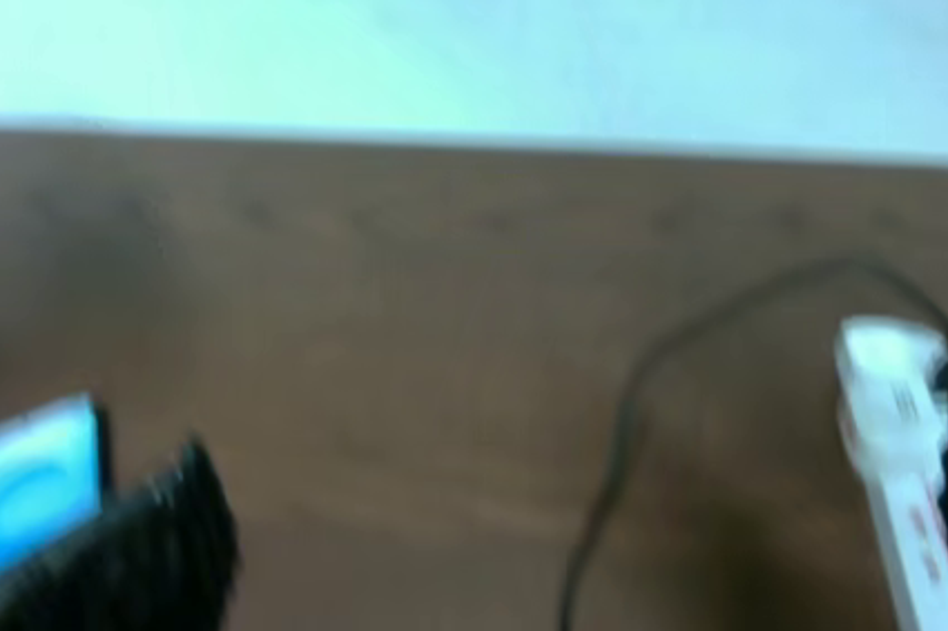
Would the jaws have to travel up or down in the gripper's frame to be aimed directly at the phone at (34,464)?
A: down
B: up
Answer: A
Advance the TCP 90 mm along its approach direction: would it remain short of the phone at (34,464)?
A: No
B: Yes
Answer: B
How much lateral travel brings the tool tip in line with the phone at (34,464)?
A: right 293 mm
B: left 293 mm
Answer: B
